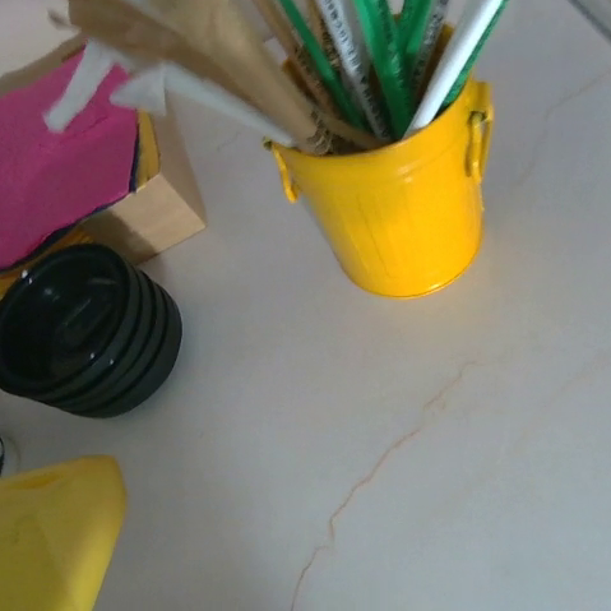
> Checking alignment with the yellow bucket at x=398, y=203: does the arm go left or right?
Right.
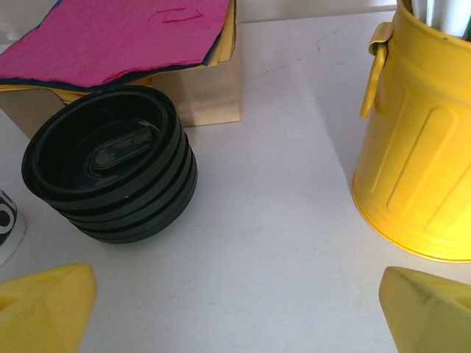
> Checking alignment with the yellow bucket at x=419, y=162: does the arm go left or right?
Right.
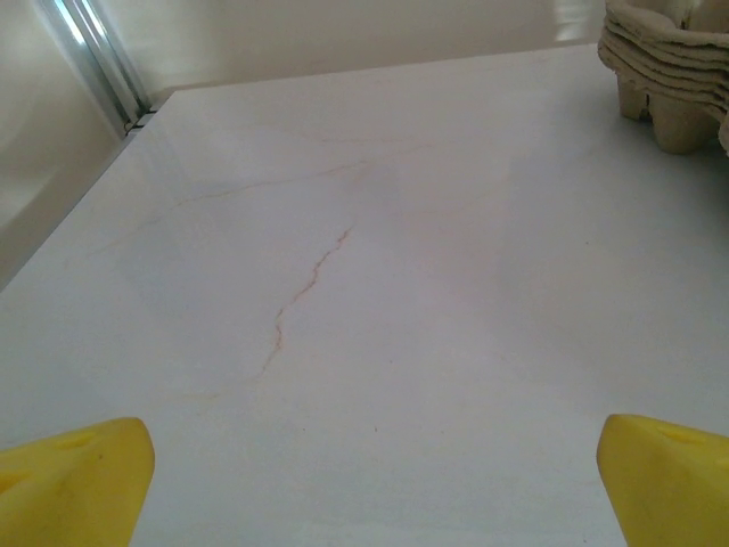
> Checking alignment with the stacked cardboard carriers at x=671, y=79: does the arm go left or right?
Right.
